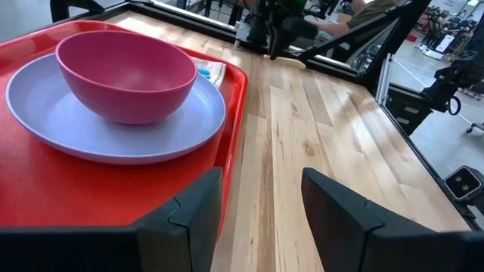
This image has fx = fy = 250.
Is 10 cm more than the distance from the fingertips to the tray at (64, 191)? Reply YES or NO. NO
